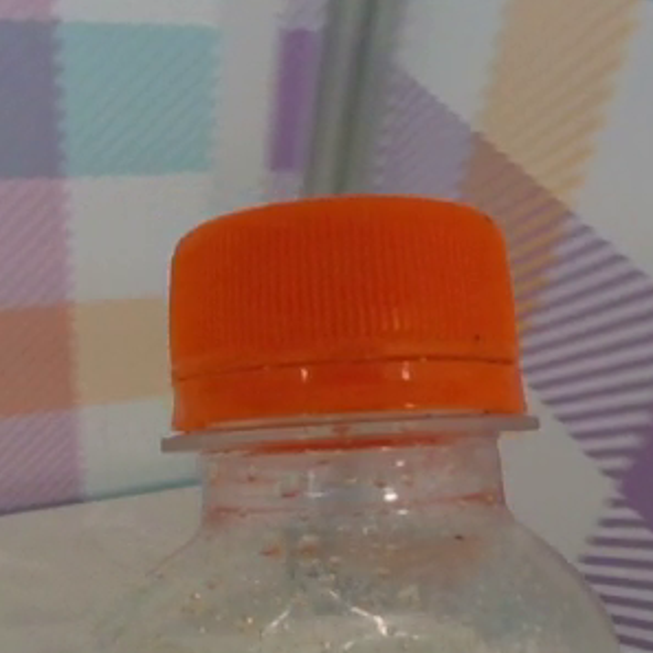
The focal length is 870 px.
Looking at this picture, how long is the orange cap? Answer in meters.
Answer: 0.034 metres.
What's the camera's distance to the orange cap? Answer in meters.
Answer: 0.077 metres.
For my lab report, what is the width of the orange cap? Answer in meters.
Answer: 0.020 metres.
